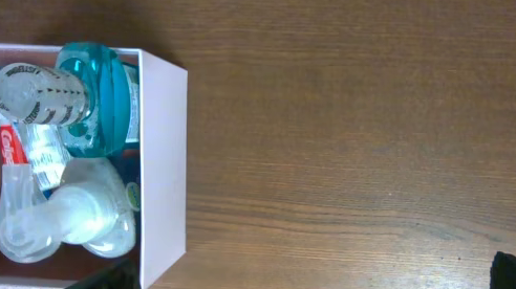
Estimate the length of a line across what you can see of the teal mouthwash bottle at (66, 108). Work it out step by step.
True size ~ 6.6 cm
Endpoints: (66, 44), (66, 147)
Size in the image = 147 - 44 = 103 px
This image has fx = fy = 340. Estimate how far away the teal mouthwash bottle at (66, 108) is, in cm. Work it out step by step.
Depth = focal length * true size / size in the image = 340 * 6.6 / 103 = 21.8 cm
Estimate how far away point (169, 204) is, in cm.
30.6
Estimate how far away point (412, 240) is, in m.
0.349
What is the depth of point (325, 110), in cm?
34.3
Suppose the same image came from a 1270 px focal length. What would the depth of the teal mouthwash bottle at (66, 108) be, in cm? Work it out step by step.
Depth = focal length * true size / size in the image = 1270 * 6.6 / 103 = 81.4 cm
